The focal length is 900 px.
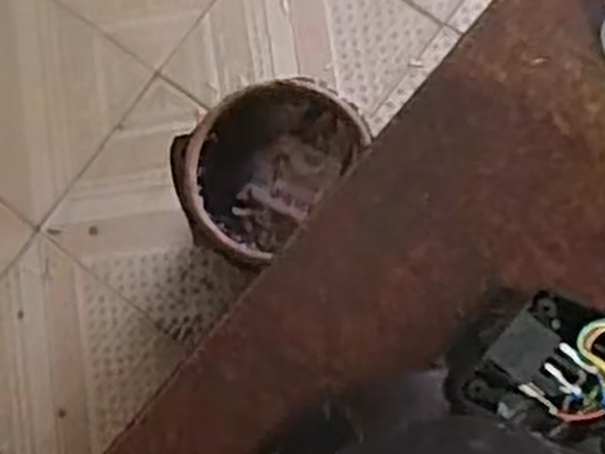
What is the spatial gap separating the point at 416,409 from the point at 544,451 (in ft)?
0.185

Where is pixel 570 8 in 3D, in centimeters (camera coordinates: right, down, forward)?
(13.8, -11.5, 51.8)

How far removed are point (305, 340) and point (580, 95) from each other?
0.197 meters

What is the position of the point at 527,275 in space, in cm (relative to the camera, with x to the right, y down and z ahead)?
(11.6, 2.7, 50.7)

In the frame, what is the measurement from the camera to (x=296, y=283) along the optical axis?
1.640 feet

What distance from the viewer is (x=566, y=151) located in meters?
0.514

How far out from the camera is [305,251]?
0.503 m

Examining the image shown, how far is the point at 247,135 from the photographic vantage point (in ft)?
3.645

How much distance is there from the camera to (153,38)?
127.9 cm

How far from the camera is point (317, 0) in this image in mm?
1309

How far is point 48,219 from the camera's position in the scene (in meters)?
1.228

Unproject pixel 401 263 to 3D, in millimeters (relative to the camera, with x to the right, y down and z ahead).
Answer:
(51, 21, 505)

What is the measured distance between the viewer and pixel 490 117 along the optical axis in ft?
1.681

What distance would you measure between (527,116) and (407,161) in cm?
6.8

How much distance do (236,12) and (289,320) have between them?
878 mm

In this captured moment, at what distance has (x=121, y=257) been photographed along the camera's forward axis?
4.036 feet

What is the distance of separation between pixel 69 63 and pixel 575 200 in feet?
3.005
